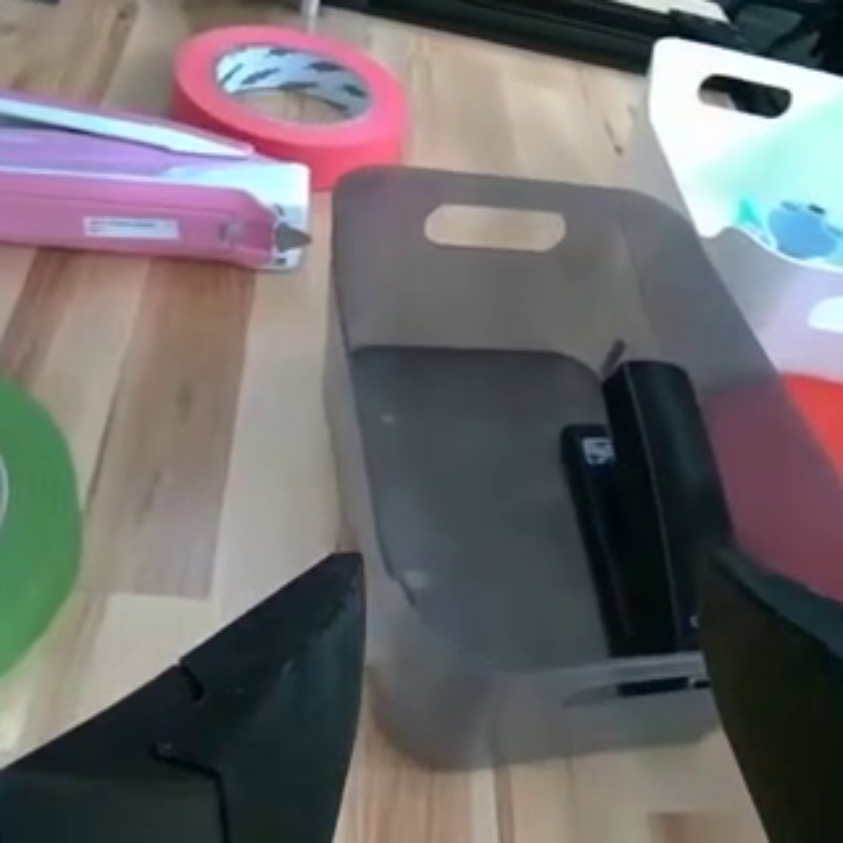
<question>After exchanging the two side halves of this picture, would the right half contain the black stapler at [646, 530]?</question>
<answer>no</answer>
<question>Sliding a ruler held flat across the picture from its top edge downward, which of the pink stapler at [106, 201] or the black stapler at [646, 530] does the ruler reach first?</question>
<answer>the pink stapler</answer>
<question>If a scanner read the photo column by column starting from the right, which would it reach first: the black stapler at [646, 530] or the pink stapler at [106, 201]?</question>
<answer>the black stapler</answer>
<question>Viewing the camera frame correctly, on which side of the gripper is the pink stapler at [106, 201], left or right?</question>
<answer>left</answer>
